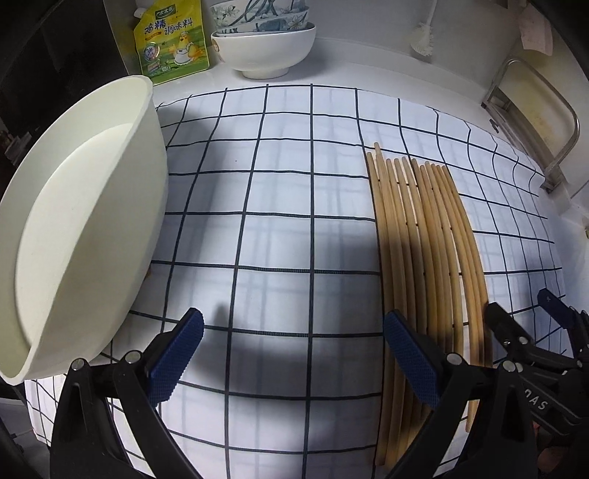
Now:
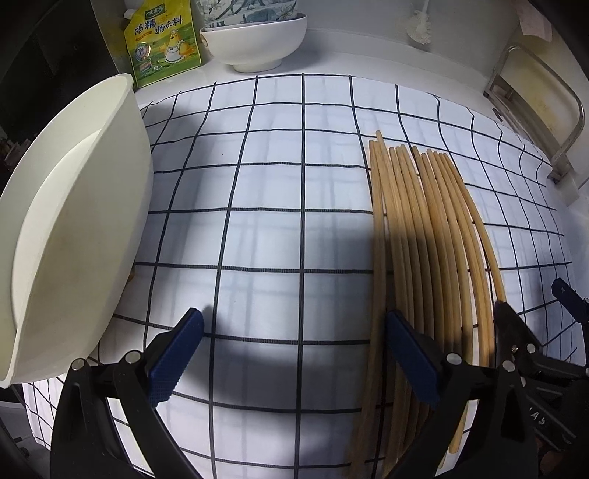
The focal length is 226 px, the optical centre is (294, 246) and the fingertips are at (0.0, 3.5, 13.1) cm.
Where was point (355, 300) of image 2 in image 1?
[358, 298]
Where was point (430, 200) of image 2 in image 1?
[426, 209]
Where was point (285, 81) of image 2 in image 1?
[295, 91]
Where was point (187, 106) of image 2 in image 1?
[199, 110]
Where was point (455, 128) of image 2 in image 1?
[453, 141]
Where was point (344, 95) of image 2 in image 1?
[349, 108]
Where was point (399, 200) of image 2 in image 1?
[397, 209]
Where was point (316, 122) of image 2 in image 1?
[323, 133]
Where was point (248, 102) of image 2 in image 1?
[259, 110]
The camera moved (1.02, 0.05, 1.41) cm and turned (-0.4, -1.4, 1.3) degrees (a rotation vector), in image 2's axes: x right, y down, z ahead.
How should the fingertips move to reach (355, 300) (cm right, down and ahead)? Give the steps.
Same point in image 1: (358, 298)
Lens distortion: too large to triangulate
Depth ≈ 11.8 cm
Right of the camera ≈ 3.4 cm
Down from the camera ≈ 2.9 cm
Offset = (right, down, depth) - fingertips = (3.4, 2.9, 11.8) - (0.0, 3.5, 13.1) = (3.4, -0.6, -1.3) cm
Would the fingertips close on that exact spot? maybe
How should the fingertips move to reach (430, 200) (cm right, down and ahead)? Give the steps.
Same point in image 1: (426, 209)
Lens distortion: too large to triangulate
Depth ≈ 14.0 cm
Right of the camera ≈ 9.9 cm
Down from the camera ≈ -3.4 cm
Offset = (right, down, depth) - fingertips = (9.9, -3.4, 14.0) - (0.0, 3.5, 13.1) = (9.9, -6.9, 0.9) cm
Would the fingertips close on that exact spot? no
